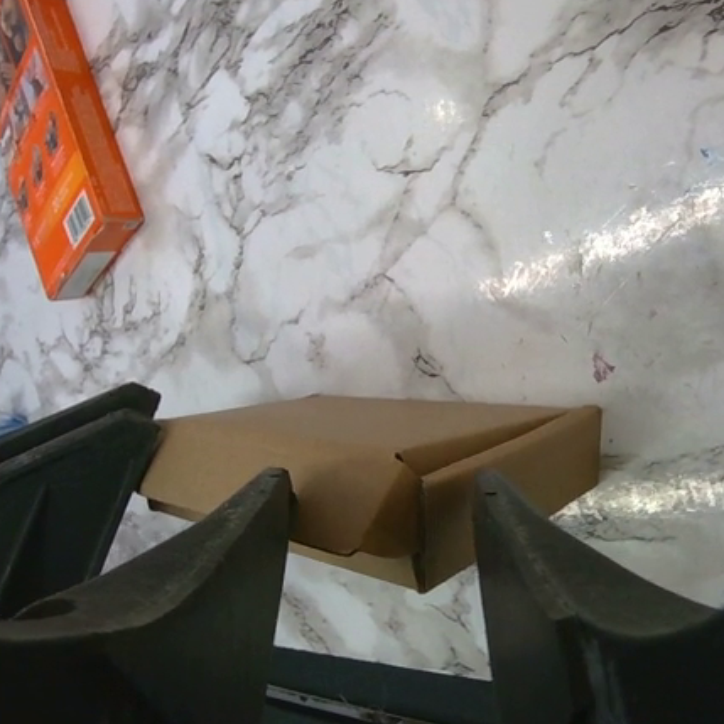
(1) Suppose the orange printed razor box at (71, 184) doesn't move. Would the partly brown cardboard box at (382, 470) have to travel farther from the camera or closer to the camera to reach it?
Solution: farther
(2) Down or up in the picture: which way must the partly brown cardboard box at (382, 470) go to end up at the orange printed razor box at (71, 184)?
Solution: up
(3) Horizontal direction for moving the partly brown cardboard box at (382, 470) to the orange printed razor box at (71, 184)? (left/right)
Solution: left
